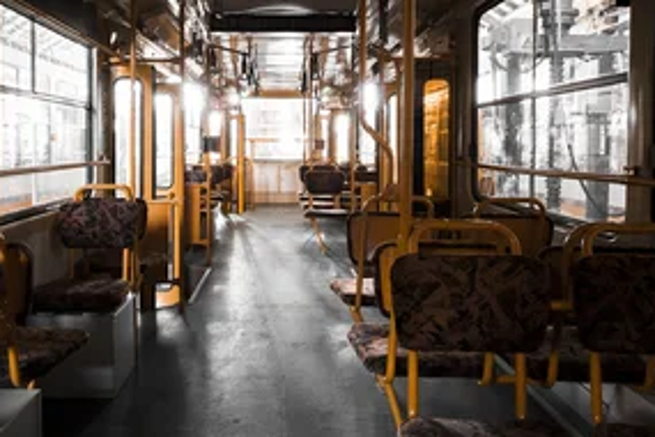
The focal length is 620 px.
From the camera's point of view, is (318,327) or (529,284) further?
(318,327)

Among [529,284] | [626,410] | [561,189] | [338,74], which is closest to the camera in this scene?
[529,284]

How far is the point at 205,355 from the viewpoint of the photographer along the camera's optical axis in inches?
171

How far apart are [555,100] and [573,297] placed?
2471 mm

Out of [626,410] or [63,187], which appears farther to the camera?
[63,187]

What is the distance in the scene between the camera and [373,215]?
402 centimetres

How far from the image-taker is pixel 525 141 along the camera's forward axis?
485 cm

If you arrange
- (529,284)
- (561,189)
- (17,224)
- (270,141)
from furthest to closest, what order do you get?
(270,141)
(561,189)
(17,224)
(529,284)

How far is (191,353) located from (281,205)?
10523mm

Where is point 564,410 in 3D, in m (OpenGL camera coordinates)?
(1.24, -1.00, -3.53)

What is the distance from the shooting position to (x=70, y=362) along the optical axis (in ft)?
11.3

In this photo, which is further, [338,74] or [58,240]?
[338,74]

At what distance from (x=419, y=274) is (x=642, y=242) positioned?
1618mm

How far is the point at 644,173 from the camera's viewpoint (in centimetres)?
310

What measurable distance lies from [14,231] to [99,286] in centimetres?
66

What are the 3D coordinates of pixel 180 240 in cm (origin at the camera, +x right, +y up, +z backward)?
(-131, -18, -541)

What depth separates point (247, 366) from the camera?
163 inches

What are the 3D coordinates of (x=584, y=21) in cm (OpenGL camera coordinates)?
(167, 130, -415)

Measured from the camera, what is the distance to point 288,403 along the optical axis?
359 centimetres

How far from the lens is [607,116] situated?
3699mm

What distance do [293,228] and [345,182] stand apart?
4.17ft

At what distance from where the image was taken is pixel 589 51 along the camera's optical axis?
4.00 metres

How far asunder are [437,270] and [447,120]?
4.42m
